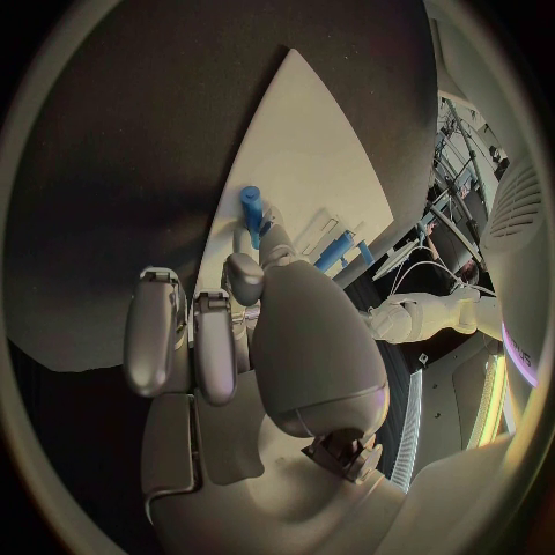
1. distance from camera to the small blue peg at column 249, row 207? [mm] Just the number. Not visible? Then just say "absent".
104
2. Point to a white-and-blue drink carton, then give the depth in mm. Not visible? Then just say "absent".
absent
